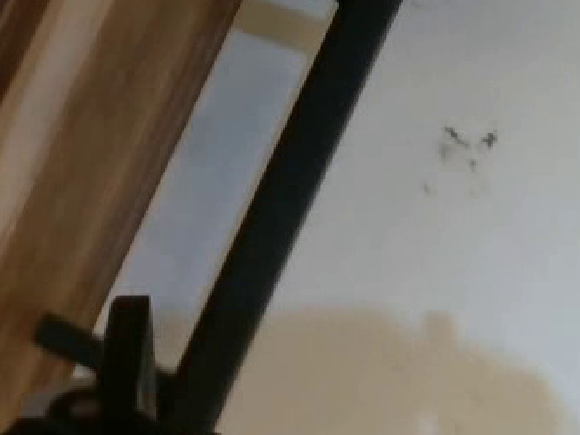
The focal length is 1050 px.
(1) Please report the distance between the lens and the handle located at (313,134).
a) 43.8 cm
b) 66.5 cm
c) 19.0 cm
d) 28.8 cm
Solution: d
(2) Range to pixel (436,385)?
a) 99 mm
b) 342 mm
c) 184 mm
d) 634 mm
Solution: b
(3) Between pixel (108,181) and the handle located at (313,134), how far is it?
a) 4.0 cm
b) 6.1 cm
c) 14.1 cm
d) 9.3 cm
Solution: b
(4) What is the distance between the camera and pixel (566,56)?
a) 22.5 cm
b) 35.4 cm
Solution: b
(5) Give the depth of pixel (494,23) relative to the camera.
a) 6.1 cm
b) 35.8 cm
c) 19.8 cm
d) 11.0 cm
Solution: b
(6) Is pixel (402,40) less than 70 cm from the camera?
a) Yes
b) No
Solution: a
